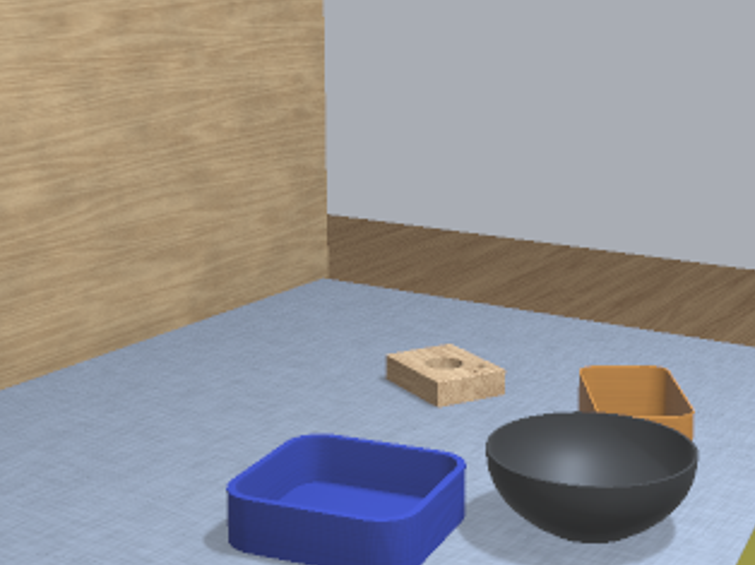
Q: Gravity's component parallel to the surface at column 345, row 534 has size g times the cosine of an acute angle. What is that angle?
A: Approx. 0°
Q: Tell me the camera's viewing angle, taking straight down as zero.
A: Approx. 76°
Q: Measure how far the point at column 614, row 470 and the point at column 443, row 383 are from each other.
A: Approx. 27.4 centimetres
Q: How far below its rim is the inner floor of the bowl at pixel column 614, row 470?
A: Approx. 6.5 centimetres
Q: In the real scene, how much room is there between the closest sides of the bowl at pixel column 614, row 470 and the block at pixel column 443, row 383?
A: Approx. 23.1 centimetres
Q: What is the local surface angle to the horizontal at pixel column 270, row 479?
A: Approx. 90°
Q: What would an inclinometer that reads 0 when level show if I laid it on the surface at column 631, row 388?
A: Approx. 90°
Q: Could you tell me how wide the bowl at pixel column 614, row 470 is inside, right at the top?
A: Approx. 16.7 centimetres
